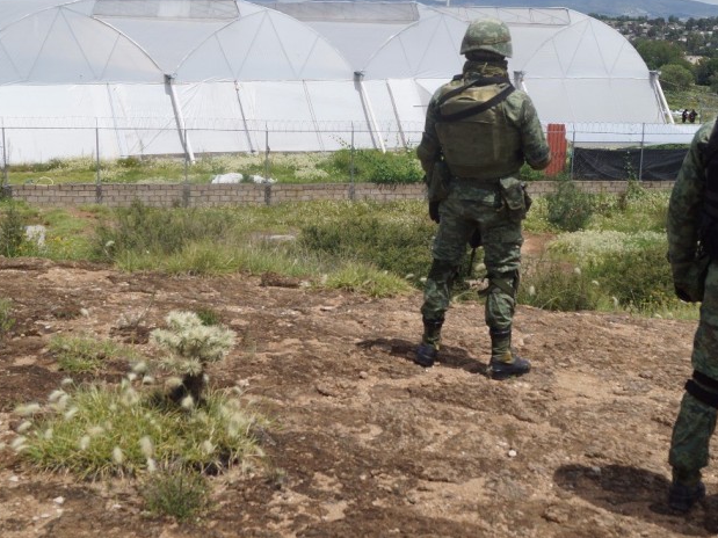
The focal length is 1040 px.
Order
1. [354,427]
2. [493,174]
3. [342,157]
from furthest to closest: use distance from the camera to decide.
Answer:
[342,157] > [493,174] > [354,427]

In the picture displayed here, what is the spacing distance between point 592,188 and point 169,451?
18017 mm

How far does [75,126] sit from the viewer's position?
23.6m

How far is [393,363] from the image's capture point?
19.4 feet

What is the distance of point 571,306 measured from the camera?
28.0ft

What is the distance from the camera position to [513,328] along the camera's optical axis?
7.13m

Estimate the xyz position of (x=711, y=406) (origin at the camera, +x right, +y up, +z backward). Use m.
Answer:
(1.37, -0.53, -4.05)

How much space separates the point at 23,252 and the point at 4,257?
1.41 m

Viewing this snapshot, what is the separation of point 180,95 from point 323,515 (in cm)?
2238

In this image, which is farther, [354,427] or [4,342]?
[4,342]

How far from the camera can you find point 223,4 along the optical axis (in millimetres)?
28265

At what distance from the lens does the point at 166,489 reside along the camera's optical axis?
379 cm

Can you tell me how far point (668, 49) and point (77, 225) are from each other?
67.8 metres

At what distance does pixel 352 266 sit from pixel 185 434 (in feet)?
13.5

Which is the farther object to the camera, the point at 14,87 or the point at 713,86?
the point at 713,86

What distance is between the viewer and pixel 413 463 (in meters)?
4.41

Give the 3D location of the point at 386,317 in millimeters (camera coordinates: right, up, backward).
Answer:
(192, -332, -7182)

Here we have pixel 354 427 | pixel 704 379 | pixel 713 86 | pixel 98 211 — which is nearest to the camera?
pixel 704 379

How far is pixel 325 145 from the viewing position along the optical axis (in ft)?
85.3

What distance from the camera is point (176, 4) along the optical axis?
28.3 metres

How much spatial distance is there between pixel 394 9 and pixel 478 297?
25680mm

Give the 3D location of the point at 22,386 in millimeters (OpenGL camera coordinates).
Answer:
(-1621, -567, -5051)

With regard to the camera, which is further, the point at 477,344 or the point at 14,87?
the point at 14,87
